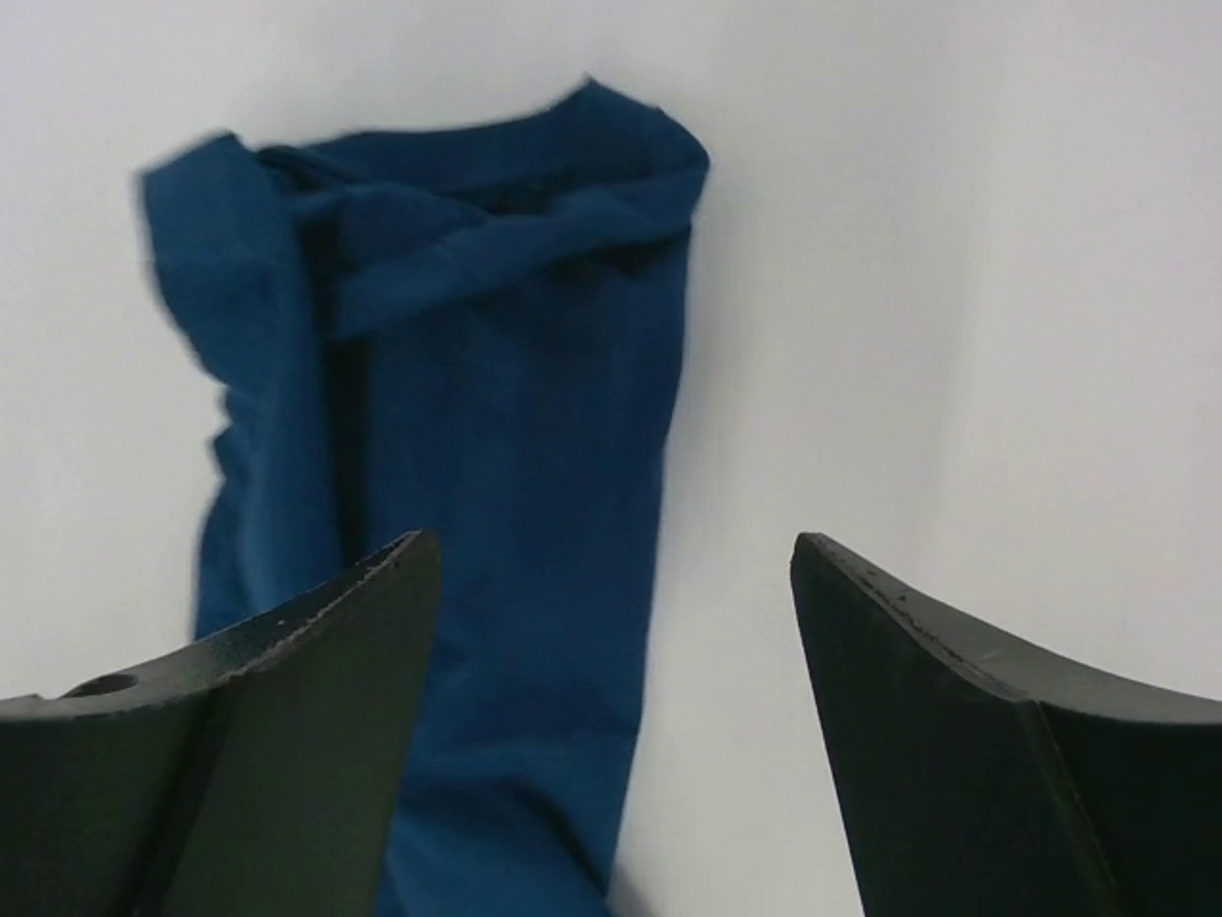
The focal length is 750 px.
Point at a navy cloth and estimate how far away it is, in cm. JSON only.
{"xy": [434, 316], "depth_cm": 24.0}
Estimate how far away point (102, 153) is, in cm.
29.9
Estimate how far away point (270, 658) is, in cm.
8.4
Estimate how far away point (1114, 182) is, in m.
0.246
